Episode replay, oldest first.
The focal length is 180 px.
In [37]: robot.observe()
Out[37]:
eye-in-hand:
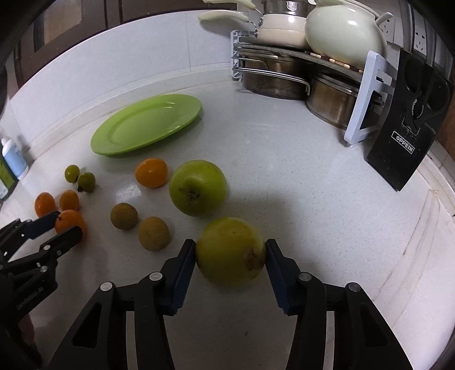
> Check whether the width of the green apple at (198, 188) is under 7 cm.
yes
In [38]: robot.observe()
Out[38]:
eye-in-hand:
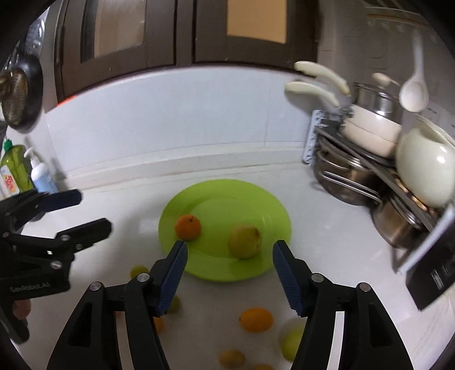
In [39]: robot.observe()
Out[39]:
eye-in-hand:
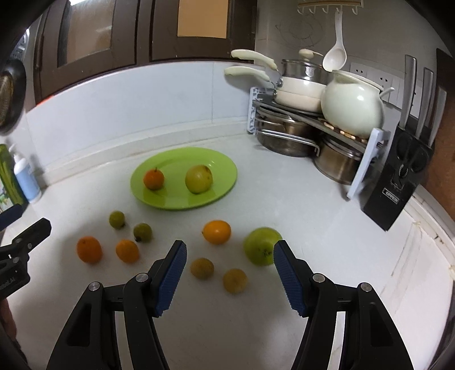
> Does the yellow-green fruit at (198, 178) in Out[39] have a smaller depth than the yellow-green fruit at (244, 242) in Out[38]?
no
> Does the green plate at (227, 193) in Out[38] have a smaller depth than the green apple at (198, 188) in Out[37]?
no
